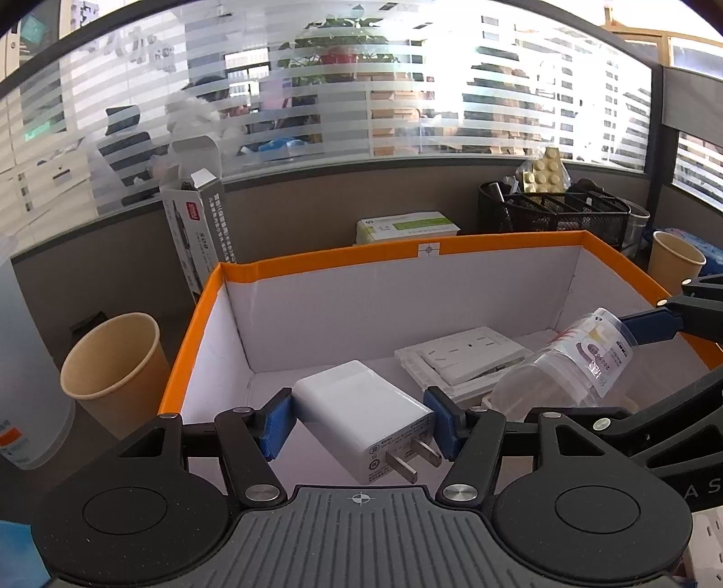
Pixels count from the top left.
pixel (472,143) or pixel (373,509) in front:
pixel (373,509)
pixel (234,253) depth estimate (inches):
10.8
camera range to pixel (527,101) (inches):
12.1
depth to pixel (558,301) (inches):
10.6
